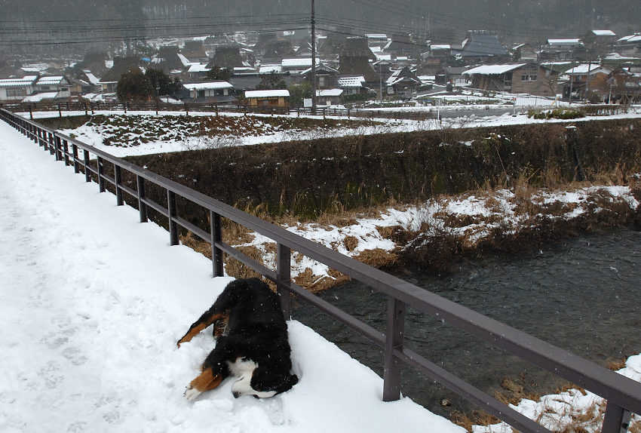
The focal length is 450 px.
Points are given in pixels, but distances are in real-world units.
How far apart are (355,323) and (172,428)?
1276mm

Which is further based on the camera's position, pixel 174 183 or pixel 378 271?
pixel 174 183

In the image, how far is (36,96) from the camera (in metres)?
56.6

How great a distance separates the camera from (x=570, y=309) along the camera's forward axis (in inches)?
401

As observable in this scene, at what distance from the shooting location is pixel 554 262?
13344 mm

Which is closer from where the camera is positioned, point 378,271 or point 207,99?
point 378,271

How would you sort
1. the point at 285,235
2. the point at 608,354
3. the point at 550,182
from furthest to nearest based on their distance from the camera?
1. the point at 550,182
2. the point at 608,354
3. the point at 285,235

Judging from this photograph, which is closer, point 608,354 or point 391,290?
point 391,290

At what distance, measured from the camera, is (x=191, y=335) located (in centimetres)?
354

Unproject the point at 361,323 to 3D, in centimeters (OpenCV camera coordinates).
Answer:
(26, 69, 292)

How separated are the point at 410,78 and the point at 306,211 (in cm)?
4560

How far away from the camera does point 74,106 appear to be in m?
31.4

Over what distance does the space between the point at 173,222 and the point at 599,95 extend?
167 feet

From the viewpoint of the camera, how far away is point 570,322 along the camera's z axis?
9.59m

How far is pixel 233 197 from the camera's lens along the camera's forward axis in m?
19.5

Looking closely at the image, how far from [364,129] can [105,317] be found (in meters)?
21.2

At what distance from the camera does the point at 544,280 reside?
1199 cm

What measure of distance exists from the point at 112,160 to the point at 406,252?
9084 millimetres

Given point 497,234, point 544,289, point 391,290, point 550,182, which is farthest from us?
point 550,182

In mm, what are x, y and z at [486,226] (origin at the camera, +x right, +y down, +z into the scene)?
(5557, 342, 15273)

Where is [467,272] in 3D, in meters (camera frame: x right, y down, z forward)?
(4.13, 1.58, 12.82)

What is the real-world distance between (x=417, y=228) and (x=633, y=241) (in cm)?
731

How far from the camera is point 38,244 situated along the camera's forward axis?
6.10 meters
